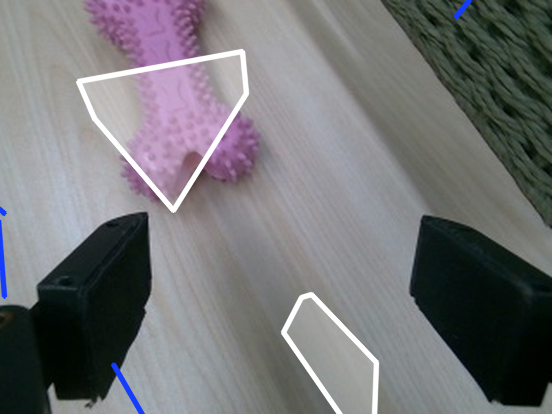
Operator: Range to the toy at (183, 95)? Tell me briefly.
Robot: That's 15.5 cm.
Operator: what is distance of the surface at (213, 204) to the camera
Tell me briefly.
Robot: 17.1 cm.
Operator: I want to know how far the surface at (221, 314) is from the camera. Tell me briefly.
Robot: 15.8 cm from the camera.
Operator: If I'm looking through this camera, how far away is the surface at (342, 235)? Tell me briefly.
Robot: That's 16.9 cm.
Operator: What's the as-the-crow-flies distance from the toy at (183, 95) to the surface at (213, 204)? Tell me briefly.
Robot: ~4.9 cm
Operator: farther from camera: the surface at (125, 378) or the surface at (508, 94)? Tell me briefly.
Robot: The surface at (508, 94), it's more distant.
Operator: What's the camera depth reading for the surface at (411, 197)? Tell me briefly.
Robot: It's about 17.5 cm away.
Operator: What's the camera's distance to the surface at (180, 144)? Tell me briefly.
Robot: 14.9 cm, roughly.
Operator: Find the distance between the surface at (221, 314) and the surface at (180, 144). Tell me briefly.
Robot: Roughly 7.4 cm in a straight line.
